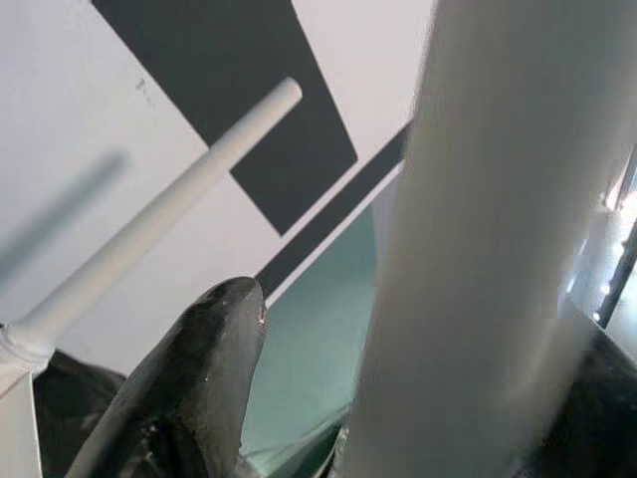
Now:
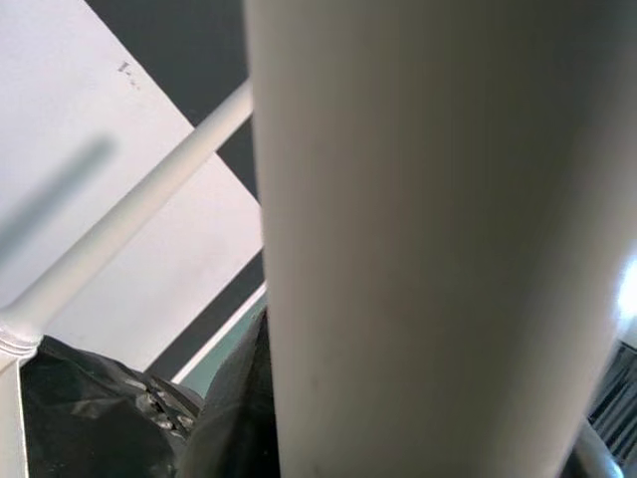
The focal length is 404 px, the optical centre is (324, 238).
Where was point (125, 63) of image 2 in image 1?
[142, 80]
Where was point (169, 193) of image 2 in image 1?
[184, 209]
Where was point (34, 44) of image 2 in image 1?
[56, 62]
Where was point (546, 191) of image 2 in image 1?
out of view
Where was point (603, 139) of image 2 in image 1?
out of view
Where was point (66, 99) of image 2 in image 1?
[84, 115]
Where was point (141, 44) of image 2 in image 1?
[158, 62]
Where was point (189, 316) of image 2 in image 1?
hidden
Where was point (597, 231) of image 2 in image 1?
out of view
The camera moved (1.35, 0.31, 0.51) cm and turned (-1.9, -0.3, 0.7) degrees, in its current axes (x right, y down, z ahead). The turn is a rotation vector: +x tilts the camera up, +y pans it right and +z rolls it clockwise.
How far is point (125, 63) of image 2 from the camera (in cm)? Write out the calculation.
In image 1: (142, 80)
Lens distortion: small
Without the rotation = (142, 80) rotated by (1.9, 0.3, -0.7) degrees = (140, 67)
Shift in x = 140 - 125 = 15 px
Pixels from centre = 140 - 324 = -184 px
Depth = (focal length * move right - pixels from centre * move ahead) / shift = (404 * 1.35 - (-184) * 0.51) / 15 = (545.4 - (-93.84)) / 15 = 639.24 / 15 = 42.6 cm
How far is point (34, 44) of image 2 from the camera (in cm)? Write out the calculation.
In image 1: (56, 62)
Lens distortion: small
Without the rotation = (56, 62) rotated by (1.9, 0.3, -0.7) degrees = (53, 50)
Shift in x = 53 - 34 = 19 px
Pixels from centre = 53 - 324 = -271 px
Depth = (focal length * move right - pixels from centre * move ahead) / shift = (404 * 1.35 - (-271) * 0.51) / 19 = (545.4 - (-138.21)) / 19 = 683.61 / 19 = 36.0 cm
